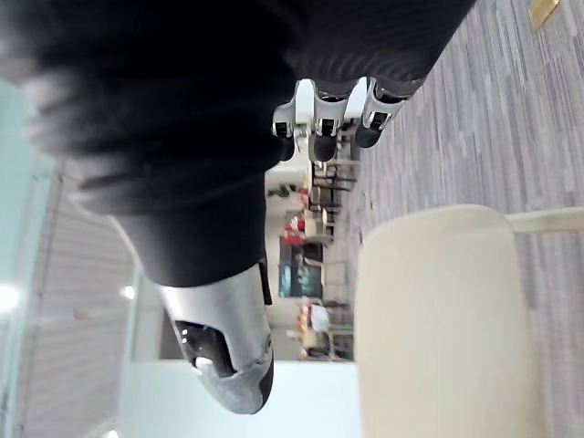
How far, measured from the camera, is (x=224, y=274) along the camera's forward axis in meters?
0.10

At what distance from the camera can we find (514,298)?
0.32 meters

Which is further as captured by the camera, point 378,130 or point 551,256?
point 551,256

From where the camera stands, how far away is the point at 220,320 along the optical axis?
12.2cm

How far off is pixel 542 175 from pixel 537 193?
0.213 feet

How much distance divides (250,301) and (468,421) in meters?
0.32

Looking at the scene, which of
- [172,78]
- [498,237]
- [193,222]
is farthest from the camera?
[498,237]

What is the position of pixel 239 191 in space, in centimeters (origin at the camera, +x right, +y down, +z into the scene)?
(-1.2, -1.0, 7.1)

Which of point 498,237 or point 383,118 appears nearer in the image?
point 383,118

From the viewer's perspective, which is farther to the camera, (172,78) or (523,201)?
(523,201)

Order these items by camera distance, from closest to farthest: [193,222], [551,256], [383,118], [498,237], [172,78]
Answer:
[172,78] → [193,222] → [383,118] → [498,237] → [551,256]

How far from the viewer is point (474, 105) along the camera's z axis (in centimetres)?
129.4

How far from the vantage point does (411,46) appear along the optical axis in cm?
8.0

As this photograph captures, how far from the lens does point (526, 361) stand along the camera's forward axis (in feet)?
0.97

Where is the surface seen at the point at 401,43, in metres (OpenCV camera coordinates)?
(0.033, -0.053, 0.078)

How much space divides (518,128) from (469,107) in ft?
1.21

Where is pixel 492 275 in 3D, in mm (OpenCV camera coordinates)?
(245, 55, 326)

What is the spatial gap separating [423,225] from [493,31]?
51.53 inches

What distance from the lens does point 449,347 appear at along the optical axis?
32.4 centimetres

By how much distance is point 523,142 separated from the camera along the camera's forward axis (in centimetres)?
101.6

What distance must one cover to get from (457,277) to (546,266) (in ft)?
3.03

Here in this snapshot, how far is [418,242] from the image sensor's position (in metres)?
0.36

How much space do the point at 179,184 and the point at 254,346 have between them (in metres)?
0.10
